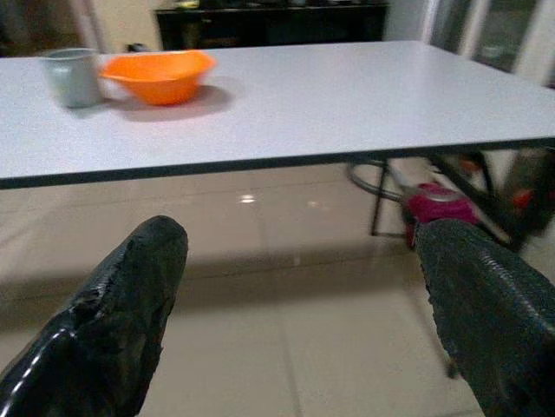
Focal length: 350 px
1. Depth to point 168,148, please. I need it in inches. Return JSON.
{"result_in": 17.0}
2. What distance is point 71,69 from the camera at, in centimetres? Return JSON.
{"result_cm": 53.0}
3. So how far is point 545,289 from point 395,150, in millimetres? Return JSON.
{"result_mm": 377}
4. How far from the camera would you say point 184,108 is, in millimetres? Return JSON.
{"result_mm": 546}
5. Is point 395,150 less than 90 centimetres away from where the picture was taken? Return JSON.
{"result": true}
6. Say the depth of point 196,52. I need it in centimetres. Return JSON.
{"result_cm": 63.2}
